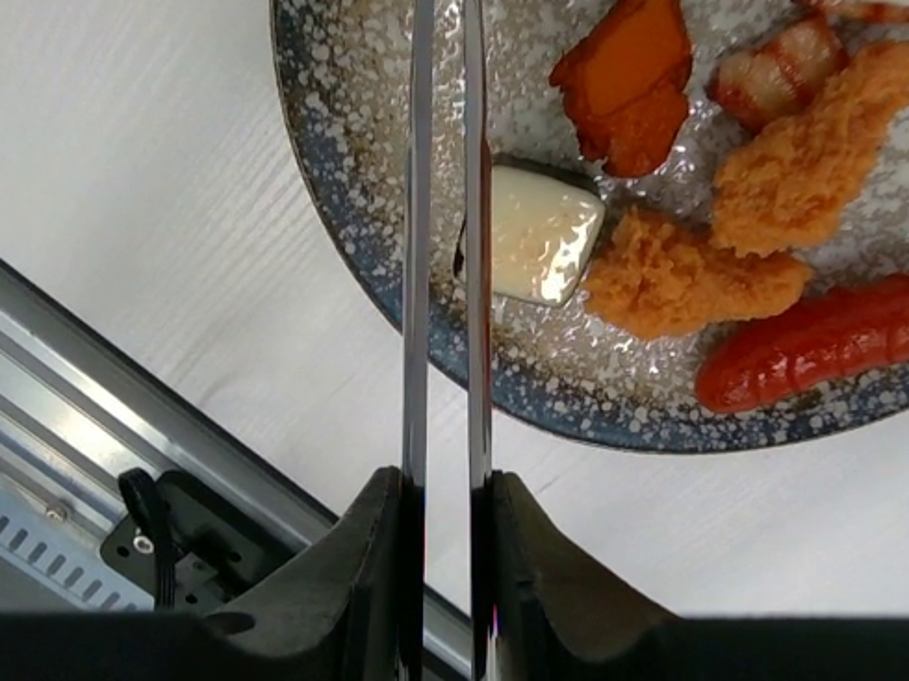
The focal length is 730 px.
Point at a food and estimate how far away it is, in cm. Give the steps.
Location: (622, 80)
Opposite edges: (565, 55), (691, 61)
Apparent span = sqrt((691 - 565)^2 + (61 - 55)^2) = 126 px
True span ≈ 3.5 cm
Depth = focal length * true span / apparent span = 730 * 3.5 / 126 = 20.3 cm
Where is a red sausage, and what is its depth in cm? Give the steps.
Location: (902, 318)
Opposite edges: (831, 290), (855, 374)
Apparent span = sqrt((855 - 831)^2 + (374 - 290)^2) = 87 px
True span ≈ 2.9 cm
Depth = focal length * true span / apparent span = 730 * 2.9 / 87 = 24.3 cm
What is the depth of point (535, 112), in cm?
23.4
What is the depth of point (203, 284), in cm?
28.4
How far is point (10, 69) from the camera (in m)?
0.255
